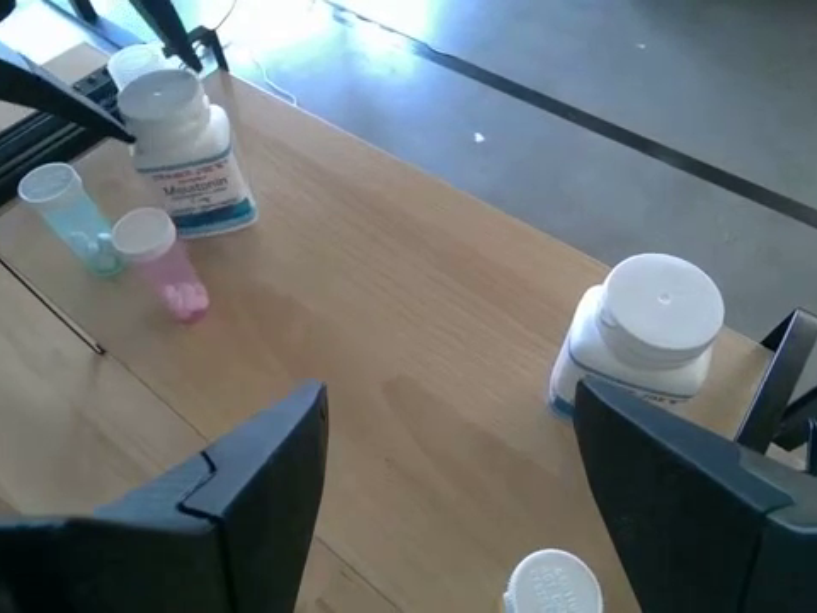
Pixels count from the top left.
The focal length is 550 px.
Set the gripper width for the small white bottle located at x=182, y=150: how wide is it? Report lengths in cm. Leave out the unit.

5.0

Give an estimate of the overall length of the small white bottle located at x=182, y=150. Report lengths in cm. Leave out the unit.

8.8

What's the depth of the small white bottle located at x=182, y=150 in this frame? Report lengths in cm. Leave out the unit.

27.5

